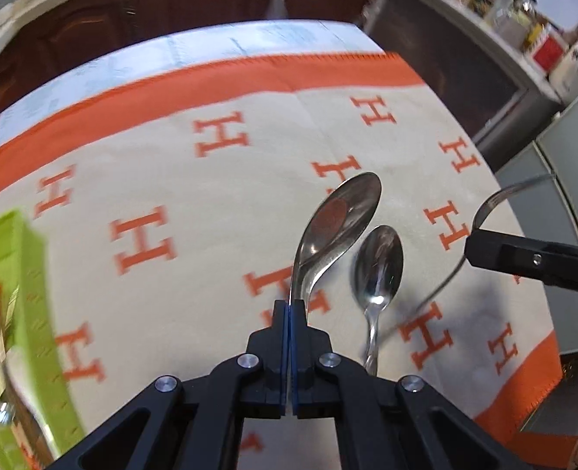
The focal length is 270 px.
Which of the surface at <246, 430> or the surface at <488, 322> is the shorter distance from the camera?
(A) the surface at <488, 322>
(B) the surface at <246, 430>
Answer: B
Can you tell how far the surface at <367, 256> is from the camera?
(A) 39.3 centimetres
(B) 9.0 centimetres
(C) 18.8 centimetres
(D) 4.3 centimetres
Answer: C
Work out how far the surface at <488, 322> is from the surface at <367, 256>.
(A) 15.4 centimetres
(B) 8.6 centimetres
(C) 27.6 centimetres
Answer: A
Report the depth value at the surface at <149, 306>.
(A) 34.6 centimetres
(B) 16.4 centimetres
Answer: B
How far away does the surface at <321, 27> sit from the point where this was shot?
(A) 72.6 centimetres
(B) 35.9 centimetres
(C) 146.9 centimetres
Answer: B
